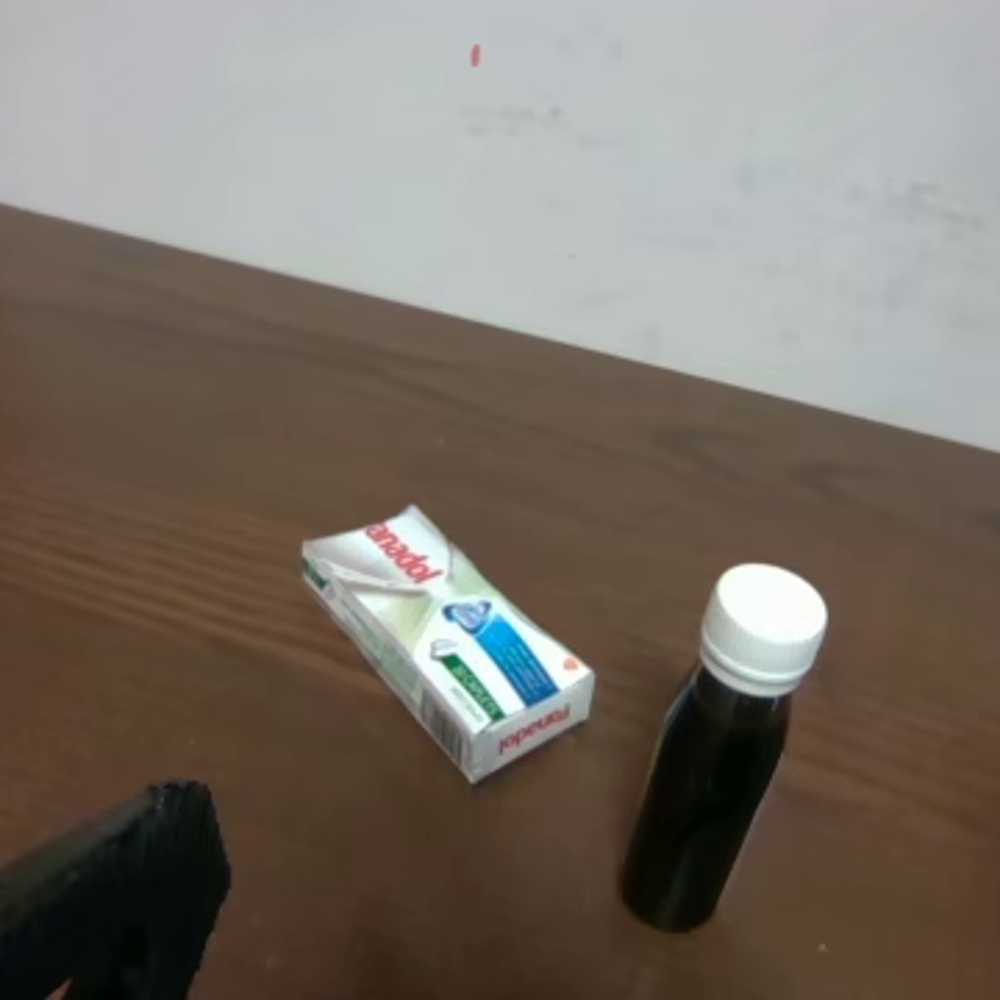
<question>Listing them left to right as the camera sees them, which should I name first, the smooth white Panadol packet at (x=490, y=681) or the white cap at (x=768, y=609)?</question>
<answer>the smooth white Panadol packet</answer>
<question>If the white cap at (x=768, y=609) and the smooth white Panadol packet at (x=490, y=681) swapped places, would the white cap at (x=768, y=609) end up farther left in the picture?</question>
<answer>yes</answer>
